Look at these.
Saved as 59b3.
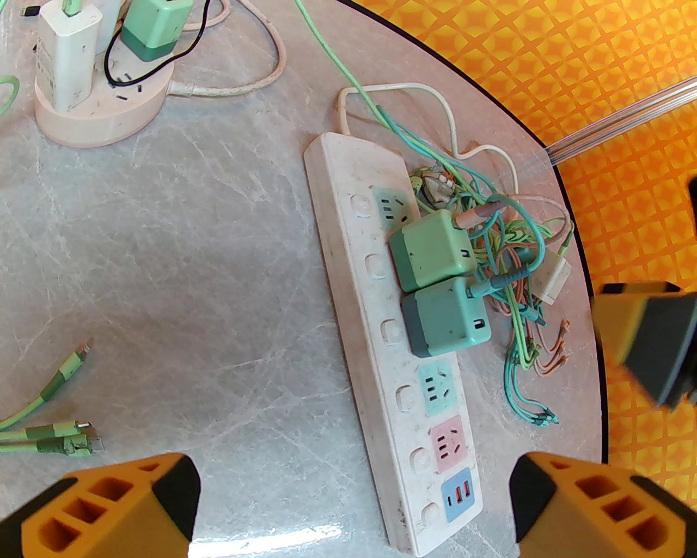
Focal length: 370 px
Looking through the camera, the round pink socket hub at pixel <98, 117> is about 5.7 inches away.
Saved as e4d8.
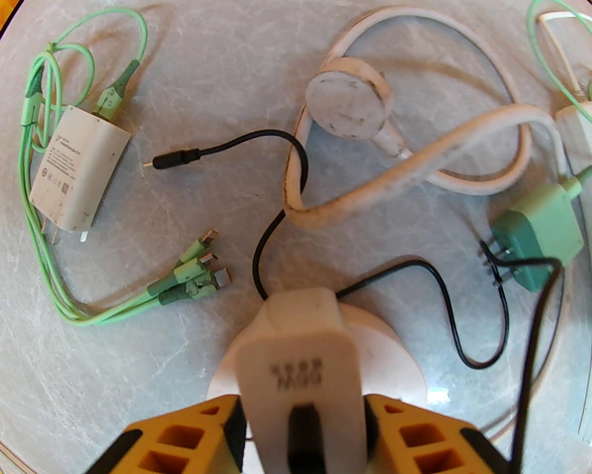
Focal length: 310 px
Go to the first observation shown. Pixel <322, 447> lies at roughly 8.1 inches from the camera.
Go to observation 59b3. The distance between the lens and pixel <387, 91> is 13.9 inches.
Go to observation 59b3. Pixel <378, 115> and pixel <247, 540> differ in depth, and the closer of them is pixel <247, 540>.
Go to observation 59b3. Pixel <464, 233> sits 8.4 inches from the camera.
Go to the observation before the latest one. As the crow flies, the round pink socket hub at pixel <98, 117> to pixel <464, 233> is 8.9 inches.
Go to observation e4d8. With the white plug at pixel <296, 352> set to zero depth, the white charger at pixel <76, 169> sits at 1.9 inches.
